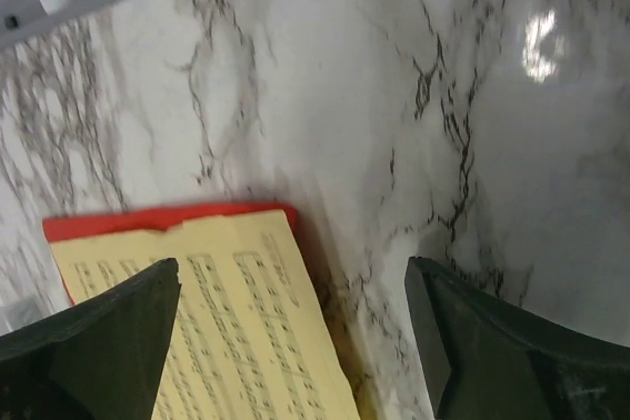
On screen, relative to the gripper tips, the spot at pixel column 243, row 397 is lower.
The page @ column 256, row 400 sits 12.9 centimeters from the gripper's fingertips.
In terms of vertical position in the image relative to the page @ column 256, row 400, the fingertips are further up.
